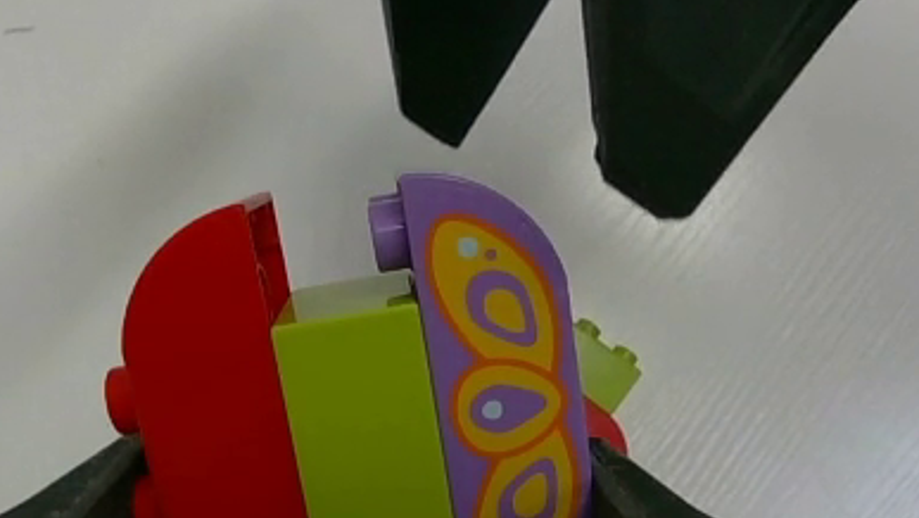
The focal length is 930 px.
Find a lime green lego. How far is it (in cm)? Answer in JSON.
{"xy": [350, 352], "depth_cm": 11.7}
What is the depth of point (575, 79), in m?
0.373
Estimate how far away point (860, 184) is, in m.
0.364
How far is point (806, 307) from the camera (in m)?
0.354
